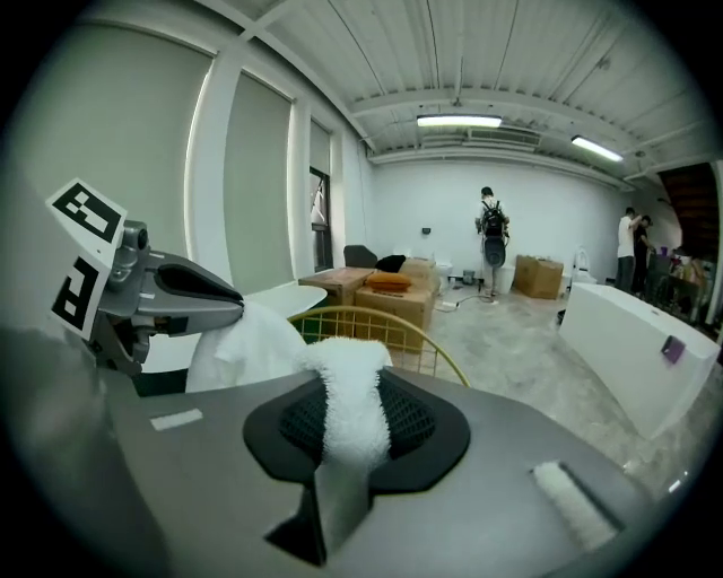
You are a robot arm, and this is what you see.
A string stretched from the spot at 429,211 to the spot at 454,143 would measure 1.4 metres.
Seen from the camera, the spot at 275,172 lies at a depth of 1.4 metres.
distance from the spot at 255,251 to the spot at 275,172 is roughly 0.8 metres
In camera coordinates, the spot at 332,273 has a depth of 1.7 metres.
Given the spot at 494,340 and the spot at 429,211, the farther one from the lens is the spot at 429,211.
